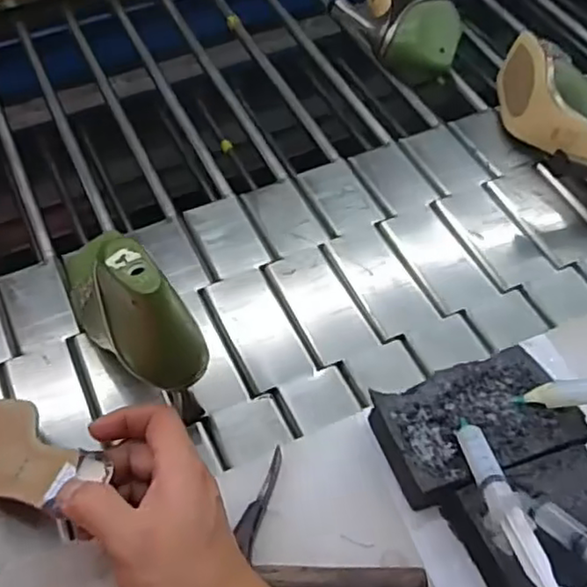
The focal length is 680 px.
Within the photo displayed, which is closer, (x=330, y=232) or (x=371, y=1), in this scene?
(x=330, y=232)

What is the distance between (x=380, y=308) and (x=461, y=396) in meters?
0.17

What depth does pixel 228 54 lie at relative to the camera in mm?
1011

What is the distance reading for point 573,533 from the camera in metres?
0.40

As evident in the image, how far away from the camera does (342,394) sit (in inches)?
22.53

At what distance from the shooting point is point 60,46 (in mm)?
906

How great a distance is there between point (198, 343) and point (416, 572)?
0.21 m

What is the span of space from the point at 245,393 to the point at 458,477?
0.666ft

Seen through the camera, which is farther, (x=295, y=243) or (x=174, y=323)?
(x=295, y=243)

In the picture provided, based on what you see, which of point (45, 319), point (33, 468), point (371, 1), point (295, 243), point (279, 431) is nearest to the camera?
point (33, 468)

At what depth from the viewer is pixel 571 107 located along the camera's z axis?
2.344 ft

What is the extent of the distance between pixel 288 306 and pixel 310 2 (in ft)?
1.74

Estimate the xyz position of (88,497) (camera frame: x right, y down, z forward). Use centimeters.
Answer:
(-10.9, 10.8, 34.6)

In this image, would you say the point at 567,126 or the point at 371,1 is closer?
the point at 567,126

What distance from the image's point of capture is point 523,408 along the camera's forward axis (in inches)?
18.81

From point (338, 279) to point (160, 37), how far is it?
1.669 ft

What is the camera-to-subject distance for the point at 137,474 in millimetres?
410

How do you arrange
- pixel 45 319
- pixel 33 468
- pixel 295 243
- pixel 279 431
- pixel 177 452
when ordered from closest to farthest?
pixel 177 452
pixel 33 468
pixel 279 431
pixel 45 319
pixel 295 243

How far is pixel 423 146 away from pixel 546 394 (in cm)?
37.2

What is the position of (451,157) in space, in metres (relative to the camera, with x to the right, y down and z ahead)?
(0.169, -0.144, 0.756)

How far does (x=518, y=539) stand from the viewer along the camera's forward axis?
360mm

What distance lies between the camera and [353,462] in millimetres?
483

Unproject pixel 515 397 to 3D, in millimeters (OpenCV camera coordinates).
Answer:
(156, 75, 485)
